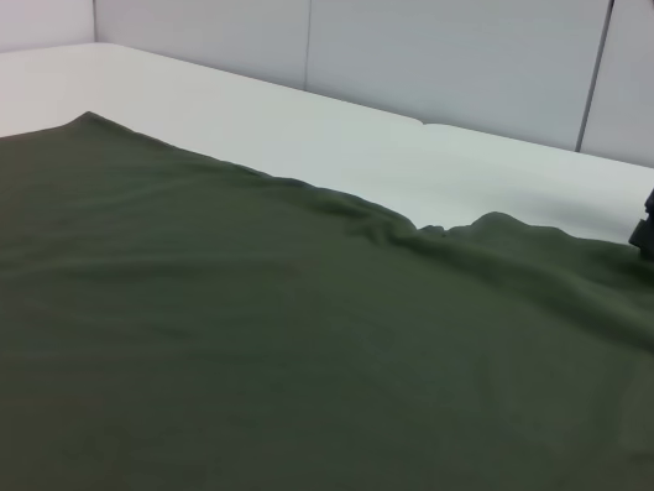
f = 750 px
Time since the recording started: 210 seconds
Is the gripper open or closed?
That can't be told, because the gripper's jaws aren't clearly in view.
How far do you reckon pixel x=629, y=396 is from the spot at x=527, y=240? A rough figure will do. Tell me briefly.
About 204 mm, straight-line.
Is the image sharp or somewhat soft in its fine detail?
It is somewhat soft, with little fine detail visible.
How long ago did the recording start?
210 seconds ago
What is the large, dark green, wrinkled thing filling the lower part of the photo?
A piece of fabric
